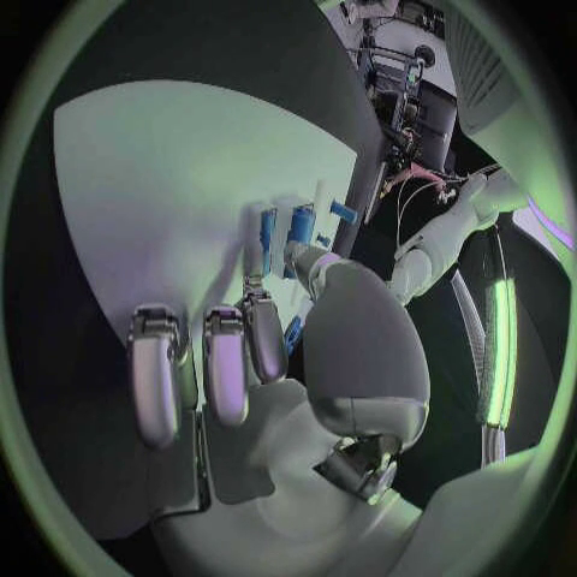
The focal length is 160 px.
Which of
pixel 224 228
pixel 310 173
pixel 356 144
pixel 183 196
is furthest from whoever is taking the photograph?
pixel 356 144

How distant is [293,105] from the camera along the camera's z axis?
10.7cm

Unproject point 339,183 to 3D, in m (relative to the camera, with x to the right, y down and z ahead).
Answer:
(0.094, -0.143, 0.249)

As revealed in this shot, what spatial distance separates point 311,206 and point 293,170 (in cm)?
3.6

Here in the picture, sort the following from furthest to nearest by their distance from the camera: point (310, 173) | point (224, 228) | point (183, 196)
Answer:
point (310, 173)
point (224, 228)
point (183, 196)

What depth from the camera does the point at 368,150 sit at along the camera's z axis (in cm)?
33.4

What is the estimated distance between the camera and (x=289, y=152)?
0.418ft

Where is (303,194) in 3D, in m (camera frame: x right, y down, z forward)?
(0.021, -0.085, 0.173)

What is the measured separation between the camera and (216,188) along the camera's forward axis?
0.299 feet

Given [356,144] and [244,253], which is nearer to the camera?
[244,253]

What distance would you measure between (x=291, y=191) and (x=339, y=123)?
127mm

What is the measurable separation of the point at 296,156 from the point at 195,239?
11.2 centimetres

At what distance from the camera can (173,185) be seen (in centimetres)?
6.8

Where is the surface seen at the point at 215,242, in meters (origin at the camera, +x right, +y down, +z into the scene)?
(-0.049, -0.026, 0.108)

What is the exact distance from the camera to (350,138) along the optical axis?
0.22 m

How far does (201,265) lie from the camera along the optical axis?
0.344 ft

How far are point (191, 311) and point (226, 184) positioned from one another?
3.12 inches

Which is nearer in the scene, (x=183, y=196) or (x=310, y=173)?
(x=183, y=196)

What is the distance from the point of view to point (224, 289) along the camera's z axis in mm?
134

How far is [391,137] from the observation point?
16.51 inches

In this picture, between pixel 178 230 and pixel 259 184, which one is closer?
pixel 178 230

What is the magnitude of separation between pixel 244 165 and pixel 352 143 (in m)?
0.25

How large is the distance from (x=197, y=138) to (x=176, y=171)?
0.062ft
